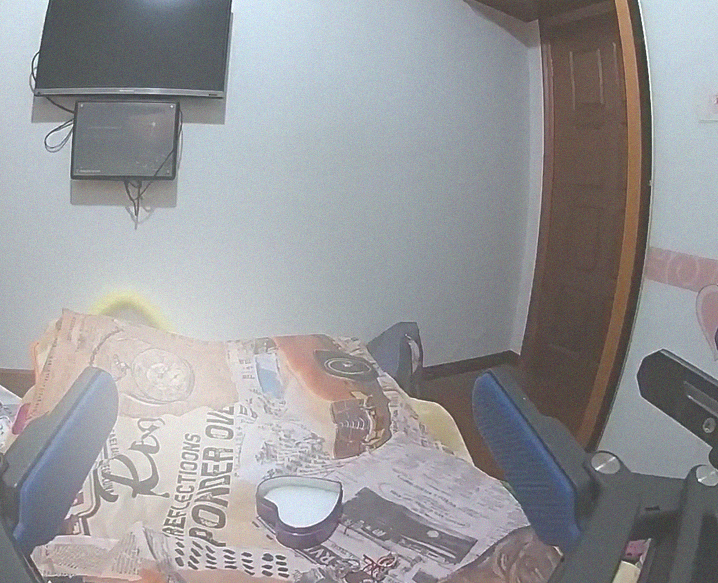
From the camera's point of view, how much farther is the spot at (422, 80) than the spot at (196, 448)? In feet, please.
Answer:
Approx. 4.2 feet.
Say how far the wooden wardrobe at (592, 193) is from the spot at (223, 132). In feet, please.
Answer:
Approx. 5.8 feet.
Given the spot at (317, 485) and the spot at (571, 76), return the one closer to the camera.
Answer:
The spot at (317, 485).
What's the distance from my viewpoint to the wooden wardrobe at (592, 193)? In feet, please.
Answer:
Approx. 6.2 feet.
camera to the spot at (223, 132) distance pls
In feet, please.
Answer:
Approx. 4.8 feet.
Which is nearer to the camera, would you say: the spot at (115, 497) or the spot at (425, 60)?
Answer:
The spot at (115, 497).
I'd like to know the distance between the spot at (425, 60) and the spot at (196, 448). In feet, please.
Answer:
Approx. 6.2 feet.
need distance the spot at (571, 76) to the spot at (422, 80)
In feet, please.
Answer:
Approx. 2.9 feet.
